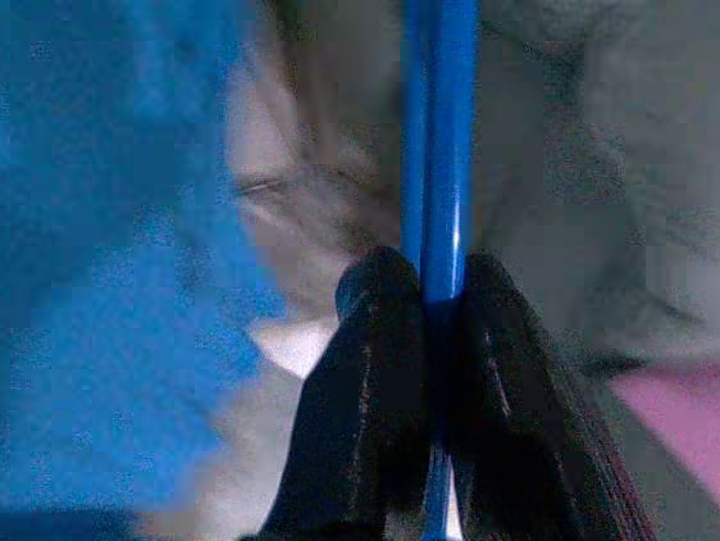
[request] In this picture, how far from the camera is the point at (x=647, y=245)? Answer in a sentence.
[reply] From the viewpoint of this photo, the point at (x=647, y=245) is 32.1 centimeters away.
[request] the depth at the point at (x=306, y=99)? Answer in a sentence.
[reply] The point at (x=306, y=99) sits 83.7 centimeters from the camera.
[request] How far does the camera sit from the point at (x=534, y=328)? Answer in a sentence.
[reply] The picture puts the point at (x=534, y=328) at a depth of 7.2 centimeters.
